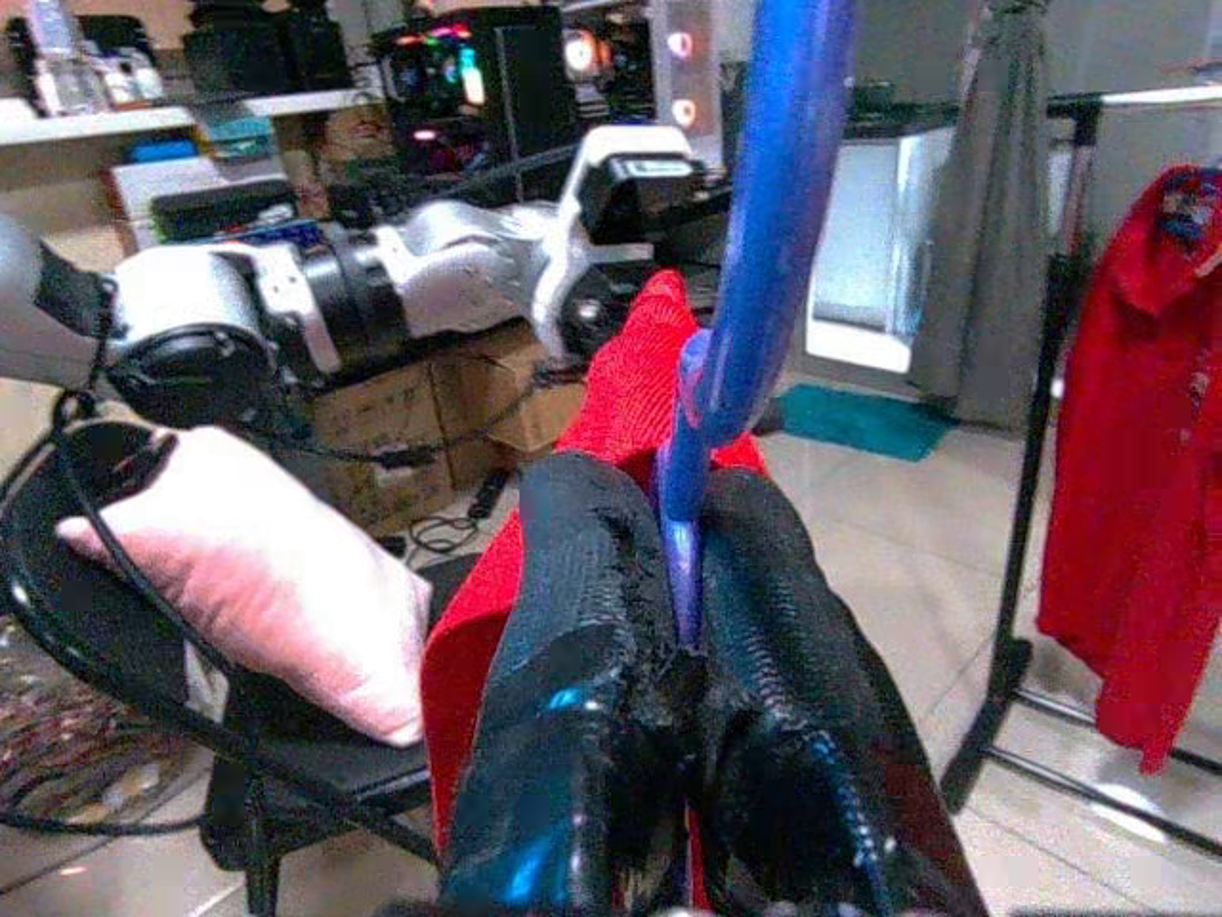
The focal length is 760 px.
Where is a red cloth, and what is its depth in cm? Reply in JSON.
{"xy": [1131, 600], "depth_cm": 84.3}
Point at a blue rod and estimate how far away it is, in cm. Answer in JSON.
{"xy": [753, 329], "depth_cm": 6.0}
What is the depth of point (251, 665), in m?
0.817
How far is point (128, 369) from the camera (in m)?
0.332
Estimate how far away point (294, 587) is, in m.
0.817
